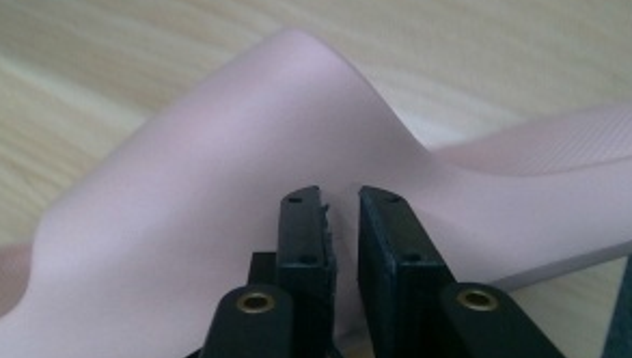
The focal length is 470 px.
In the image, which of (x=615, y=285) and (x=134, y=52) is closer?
(x=615, y=285)

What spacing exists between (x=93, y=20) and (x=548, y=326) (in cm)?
26.1

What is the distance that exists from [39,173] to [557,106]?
0.822 ft

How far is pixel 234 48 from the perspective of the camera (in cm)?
23.9

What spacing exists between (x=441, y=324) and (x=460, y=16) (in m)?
0.22

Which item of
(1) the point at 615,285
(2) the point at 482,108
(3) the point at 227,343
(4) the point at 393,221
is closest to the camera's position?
(3) the point at 227,343

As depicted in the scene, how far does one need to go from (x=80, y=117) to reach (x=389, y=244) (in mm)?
194

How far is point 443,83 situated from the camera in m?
0.24

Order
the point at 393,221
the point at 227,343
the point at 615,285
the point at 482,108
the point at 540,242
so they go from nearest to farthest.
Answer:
the point at 227,343 < the point at 393,221 < the point at 540,242 < the point at 615,285 < the point at 482,108

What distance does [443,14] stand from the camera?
250mm

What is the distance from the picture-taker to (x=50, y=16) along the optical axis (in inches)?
9.47

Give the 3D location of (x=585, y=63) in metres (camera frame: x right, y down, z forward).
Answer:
(0.137, -0.059, 0.244)

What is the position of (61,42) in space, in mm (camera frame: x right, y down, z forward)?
(-130, -70, 236)

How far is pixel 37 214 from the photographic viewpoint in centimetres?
20.6

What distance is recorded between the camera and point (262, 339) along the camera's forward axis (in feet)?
0.20

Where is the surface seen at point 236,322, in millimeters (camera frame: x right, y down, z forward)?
(-11, 20, 66)

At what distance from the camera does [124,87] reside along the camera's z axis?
0.751 feet

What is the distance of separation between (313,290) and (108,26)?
21.8 cm

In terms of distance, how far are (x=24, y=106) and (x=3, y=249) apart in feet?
0.24

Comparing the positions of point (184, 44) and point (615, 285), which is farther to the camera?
point (184, 44)

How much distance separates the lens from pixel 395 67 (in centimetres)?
23.9

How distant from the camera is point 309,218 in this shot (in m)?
0.09

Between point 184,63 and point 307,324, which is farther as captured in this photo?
point 184,63
